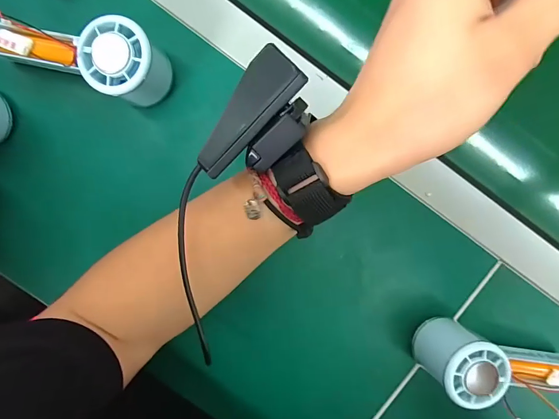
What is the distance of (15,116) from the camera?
29.9 cm

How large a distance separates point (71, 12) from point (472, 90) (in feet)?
1.09

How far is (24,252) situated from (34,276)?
0.03 meters

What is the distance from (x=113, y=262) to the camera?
23.2 cm

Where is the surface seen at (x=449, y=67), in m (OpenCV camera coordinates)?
(0.069, -0.058, 0.140)

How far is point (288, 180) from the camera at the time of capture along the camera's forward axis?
0.18m

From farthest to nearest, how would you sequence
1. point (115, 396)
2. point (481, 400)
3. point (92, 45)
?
point (481, 400) > point (92, 45) > point (115, 396)

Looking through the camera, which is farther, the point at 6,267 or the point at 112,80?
the point at 6,267

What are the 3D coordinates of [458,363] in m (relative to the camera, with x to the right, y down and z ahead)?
(0.146, 0.126, 0.286)

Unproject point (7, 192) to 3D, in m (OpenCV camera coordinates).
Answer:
(-0.262, -0.016, 0.309)

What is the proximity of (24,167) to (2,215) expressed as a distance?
0.167 feet

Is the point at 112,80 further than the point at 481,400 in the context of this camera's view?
No

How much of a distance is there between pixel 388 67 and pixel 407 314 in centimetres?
27.0

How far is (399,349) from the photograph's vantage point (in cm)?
35.4

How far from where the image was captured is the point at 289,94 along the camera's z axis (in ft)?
0.54

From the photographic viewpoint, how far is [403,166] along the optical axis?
0.558 feet

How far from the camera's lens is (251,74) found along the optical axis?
0.555 feet

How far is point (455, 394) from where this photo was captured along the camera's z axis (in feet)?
0.94

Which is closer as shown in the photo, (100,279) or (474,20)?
(474,20)

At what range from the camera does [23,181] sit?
313 millimetres

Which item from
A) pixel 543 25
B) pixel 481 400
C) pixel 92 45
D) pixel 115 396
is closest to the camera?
pixel 543 25

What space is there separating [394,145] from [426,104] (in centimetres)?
2.2

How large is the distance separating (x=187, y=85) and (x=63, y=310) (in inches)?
8.53
